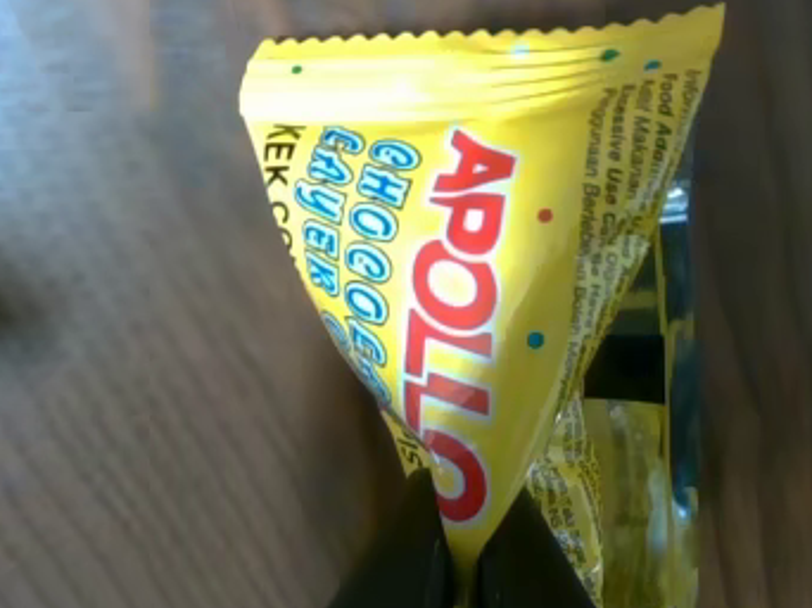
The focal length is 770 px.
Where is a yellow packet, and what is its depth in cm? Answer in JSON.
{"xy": [466, 150], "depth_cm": 8.7}
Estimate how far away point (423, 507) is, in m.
0.08
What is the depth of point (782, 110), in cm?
12.1
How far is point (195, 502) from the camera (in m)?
0.11
